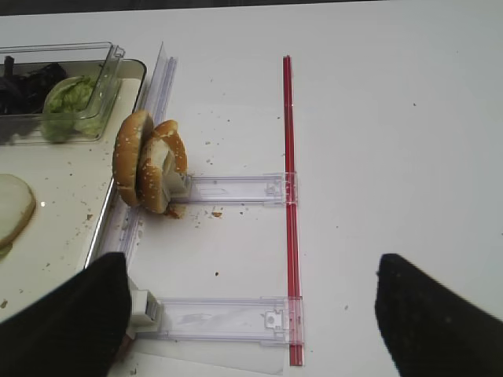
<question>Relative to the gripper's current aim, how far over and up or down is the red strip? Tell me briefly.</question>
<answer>3.8 cm to the right and 14.3 cm down to line up with the red strip.</answer>
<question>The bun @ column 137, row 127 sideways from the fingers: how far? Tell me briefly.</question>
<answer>Should be 10.1 cm to the left.</answer>
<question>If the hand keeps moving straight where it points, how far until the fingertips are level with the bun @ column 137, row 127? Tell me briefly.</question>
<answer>Something like 23.3 cm.</answer>
